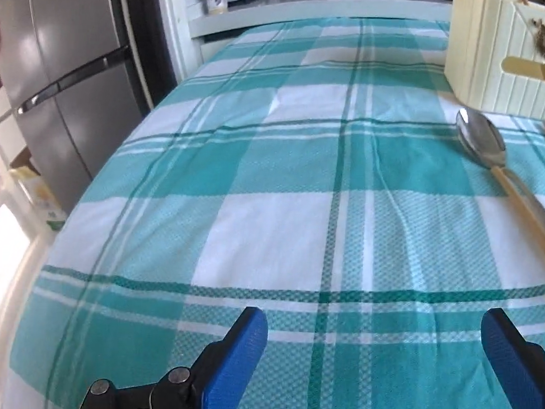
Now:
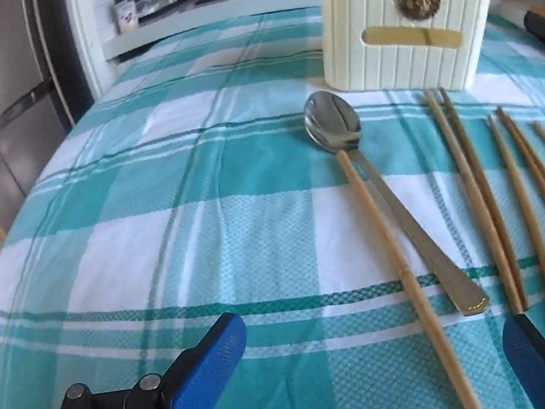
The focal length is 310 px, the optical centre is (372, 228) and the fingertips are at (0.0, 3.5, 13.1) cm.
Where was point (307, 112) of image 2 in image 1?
[459, 125]
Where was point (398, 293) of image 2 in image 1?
out of view
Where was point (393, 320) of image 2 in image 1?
out of view
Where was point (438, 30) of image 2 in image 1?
out of view
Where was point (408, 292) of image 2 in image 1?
out of view
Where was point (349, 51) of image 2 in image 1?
[488, 75]
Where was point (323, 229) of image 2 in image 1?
[494, 233]
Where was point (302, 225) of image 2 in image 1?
[475, 227]
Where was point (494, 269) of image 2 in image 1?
out of view
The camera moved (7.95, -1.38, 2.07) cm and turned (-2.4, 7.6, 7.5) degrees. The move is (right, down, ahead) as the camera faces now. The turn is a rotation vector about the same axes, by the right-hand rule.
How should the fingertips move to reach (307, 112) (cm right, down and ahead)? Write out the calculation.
Match in image 1: (459, 125)
Lens distortion: too large to triangulate
Depth ≈ 22.4 cm
Right of the camera ≈ -5.0 cm
Down from the camera ≈ -9.0 cm
Offset = (right, down, depth) - fingertips = (-5.0, -9.0, 22.4) - (0.0, 3.5, 13.1) = (-5.0, -12.5, 9.3) cm
Between the fingers? no
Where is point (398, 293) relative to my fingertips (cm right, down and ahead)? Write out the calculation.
Match in image 1: out of view, so can't triangulate
Depth ≈ 14.7 cm
Right of the camera = (x - centre x) × depth / focal length = (398 - 372) × 14.7 / 310 = 1.2 cm
Down from the camera = (y - centre y) × depth / focal length = (293 - 228) × 14.7 / 310 = 3.1 cm
Offset = (right, down, depth) - fingertips = (1.2, 3.1, 14.7) - (0.0, 3.5, 13.1) = (1.2, -0.4, 1.6) cm
Between the fingers? no
